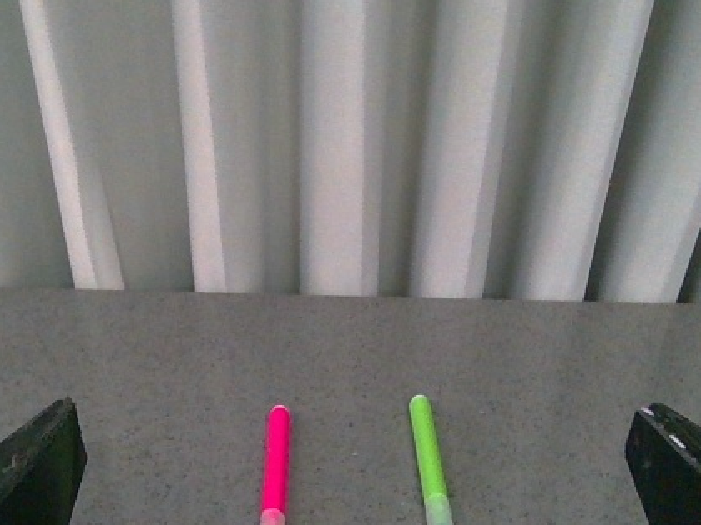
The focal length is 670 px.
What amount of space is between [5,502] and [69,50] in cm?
53.0

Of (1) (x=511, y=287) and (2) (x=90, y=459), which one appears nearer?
(2) (x=90, y=459)

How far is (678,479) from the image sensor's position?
0.091 m

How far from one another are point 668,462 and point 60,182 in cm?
58.7

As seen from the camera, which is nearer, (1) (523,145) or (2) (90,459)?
(2) (90,459)

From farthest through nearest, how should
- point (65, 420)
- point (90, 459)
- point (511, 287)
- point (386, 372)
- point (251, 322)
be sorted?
point (511, 287), point (251, 322), point (386, 372), point (90, 459), point (65, 420)

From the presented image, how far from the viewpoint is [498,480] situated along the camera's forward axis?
44.6 cm

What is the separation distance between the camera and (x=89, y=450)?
451 millimetres

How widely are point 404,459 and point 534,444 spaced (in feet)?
0.313

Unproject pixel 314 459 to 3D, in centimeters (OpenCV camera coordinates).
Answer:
(-2.5, 13.6, 45.5)

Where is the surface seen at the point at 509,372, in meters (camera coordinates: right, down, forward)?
(0.130, 0.091, 0.558)

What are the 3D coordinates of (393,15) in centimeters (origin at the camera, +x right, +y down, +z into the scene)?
(3.4, -20.3, 55.4)

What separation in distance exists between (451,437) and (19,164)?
47.2 cm

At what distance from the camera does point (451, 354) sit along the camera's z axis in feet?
1.890

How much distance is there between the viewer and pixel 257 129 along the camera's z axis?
59.9 centimetres

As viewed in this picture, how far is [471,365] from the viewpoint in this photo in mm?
563

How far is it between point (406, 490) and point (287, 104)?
1.139ft

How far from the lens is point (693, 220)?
0.636 metres

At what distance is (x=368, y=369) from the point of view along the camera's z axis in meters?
0.553

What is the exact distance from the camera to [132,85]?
0.582m

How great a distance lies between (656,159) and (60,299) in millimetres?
566

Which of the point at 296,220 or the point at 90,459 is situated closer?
the point at 90,459

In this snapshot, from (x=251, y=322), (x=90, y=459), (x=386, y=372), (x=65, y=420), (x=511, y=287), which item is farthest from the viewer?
(x=511, y=287)
